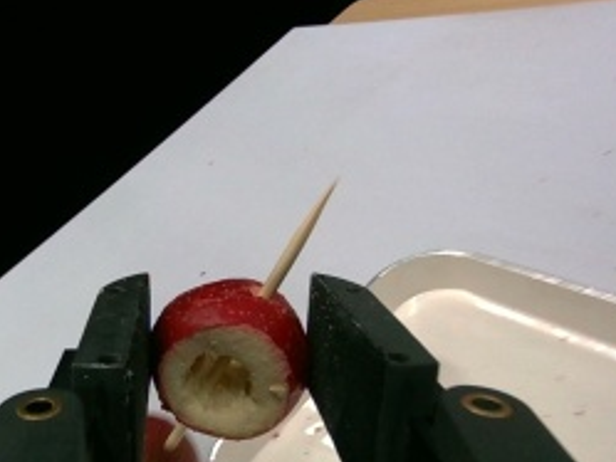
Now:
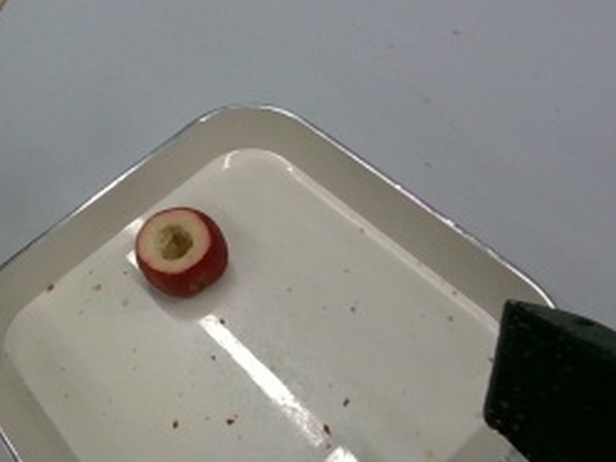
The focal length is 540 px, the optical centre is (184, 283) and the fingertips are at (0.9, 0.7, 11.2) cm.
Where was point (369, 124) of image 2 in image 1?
[543, 246]
